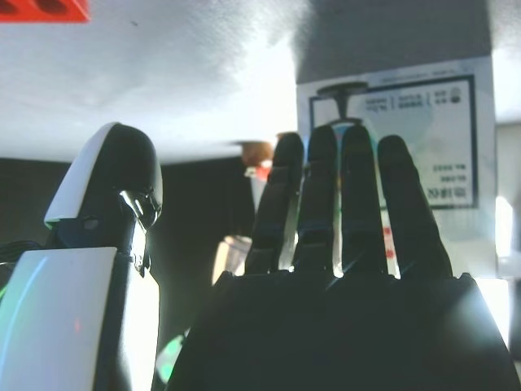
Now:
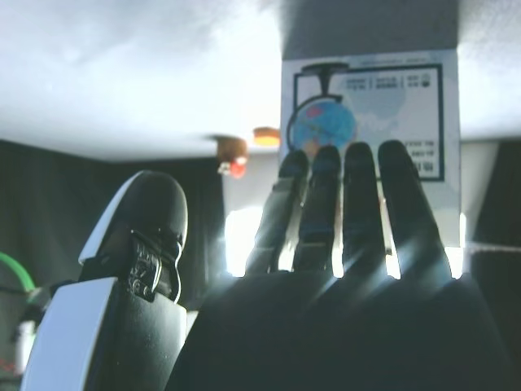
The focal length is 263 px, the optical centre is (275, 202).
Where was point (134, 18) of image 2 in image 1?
[142, 69]
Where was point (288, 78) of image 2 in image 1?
[303, 103]
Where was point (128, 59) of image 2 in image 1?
[142, 98]
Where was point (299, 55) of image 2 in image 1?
[314, 77]
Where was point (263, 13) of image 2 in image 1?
[270, 51]
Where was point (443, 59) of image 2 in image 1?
[475, 68]
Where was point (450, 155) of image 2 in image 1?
[484, 179]
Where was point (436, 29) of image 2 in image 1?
[466, 41]
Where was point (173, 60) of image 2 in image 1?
[186, 94]
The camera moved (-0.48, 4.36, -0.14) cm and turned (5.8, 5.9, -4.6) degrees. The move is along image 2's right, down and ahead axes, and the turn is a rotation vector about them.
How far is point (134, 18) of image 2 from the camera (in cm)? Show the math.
Same point in image 1: (142, 69)
Lens distortion: small
With the camera's turn undone = (142, 69) rotated by (-5.8, -5.9, 4.6) degrees = (124, 83)
Shift in y = 83 - 18 = 65 px
Pixels from centre = 83 - 202 = -119 px
Depth = (focal length · move down - pixels from centre · move ahead) / shift = (263 · 4.36 - (-119) · (-0.14)) / 65 = (1146.68 - 16.66) / 65 = 1130.02 / 65 = 17.4 cm
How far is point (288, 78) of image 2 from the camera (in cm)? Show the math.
Same point in image 1: (303, 103)
Lens distortion: small
With the camera's turn undone = (303, 103) rotated by (-5.8, -5.9, 4.6) degrees = (282, 134)
Shift in y = 134 - 78 = 56 px
Pixels from centre = 134 - 202 = -68 px
Depth = (focal length · move down - pixels from centre · move ahead) / shift = (263 · 4.36 - (-68) · (-0.14)) / 56 = (1146.68 - 9.52) / 56 = 1137.16 / 56 = 20.3 cm
